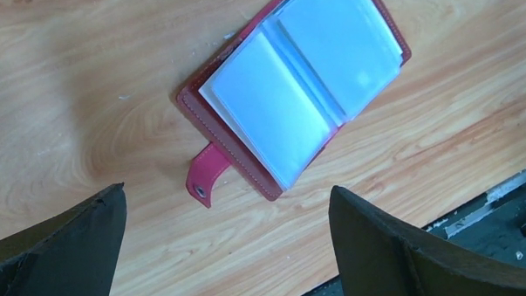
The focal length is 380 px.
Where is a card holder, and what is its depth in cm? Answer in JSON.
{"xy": [296, 74], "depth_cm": 25.7}
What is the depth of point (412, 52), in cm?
29.4
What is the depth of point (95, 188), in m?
0.241
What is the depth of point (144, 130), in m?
0.243
